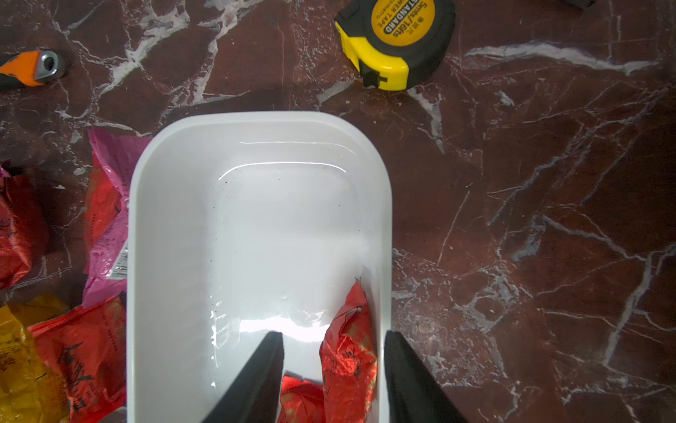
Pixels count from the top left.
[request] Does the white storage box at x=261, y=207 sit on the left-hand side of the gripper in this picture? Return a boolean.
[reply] True
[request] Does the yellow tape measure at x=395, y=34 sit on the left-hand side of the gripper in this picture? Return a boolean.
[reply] False
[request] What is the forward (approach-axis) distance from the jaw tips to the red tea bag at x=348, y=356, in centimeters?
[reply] About 3.0 centimeters.
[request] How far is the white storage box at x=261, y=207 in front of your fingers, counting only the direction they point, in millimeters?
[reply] About 122 millimeters.
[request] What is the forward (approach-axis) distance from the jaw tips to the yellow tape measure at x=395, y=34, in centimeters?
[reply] About 13.0 centimeters.
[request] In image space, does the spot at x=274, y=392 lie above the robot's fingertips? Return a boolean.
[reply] False.
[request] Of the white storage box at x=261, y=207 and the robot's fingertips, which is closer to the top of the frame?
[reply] The white storage box at x=261, y=207.
